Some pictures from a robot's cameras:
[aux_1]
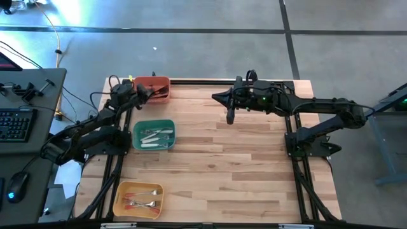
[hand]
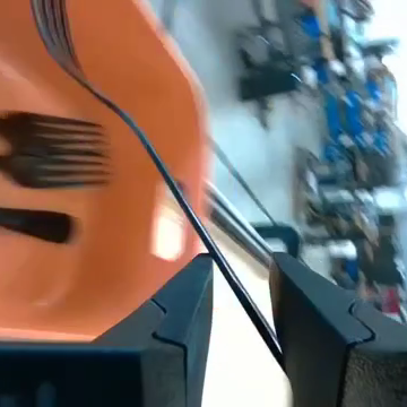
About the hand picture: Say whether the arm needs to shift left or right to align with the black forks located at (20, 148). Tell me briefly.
Left!
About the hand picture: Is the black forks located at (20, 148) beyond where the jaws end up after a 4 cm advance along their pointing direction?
yes
